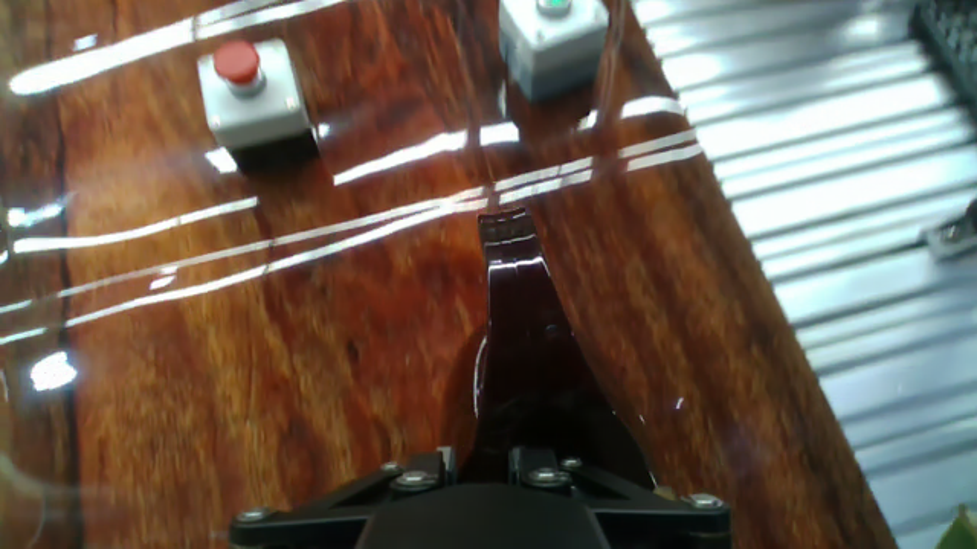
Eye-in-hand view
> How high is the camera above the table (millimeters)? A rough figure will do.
517 mm
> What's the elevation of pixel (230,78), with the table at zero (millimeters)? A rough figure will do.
94 mm
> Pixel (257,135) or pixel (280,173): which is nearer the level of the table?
Pixel (280,173)
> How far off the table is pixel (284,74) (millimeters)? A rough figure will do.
68 mm
